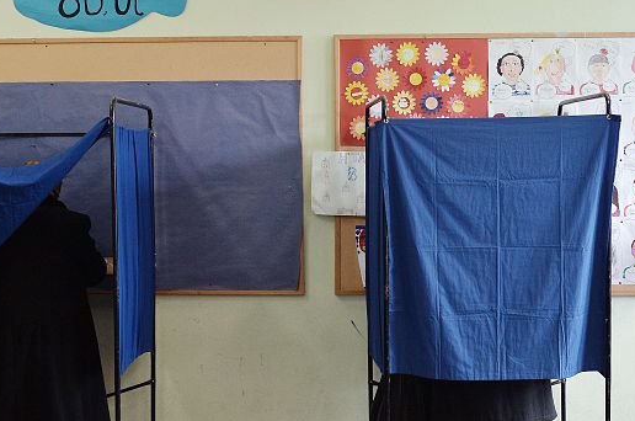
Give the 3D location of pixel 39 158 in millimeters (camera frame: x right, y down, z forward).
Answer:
(-1223, -231, 3845)

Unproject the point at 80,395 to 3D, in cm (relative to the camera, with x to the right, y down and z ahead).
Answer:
(-91, 71, 333)

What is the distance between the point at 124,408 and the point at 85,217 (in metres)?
0.96

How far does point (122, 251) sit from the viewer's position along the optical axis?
3.24m

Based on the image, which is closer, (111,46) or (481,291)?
(481,291)

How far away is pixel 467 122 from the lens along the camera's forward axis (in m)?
3.19

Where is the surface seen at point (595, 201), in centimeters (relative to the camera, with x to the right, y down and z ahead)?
(98, -3, 319)

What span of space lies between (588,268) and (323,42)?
1510mm

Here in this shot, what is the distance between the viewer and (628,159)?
12.8ft

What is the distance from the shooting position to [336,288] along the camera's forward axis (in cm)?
389

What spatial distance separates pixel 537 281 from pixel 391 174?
638mm

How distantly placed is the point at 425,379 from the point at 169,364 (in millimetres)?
1185

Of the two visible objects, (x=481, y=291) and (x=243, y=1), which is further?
(x=243, y=1)

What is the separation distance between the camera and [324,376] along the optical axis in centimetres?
388

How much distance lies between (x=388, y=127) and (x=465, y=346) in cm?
82

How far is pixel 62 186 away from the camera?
12.5 ft

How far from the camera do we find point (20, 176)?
3166mm

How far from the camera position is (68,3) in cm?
387

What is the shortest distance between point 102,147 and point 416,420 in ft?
5.79

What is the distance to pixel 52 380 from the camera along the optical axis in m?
3.23
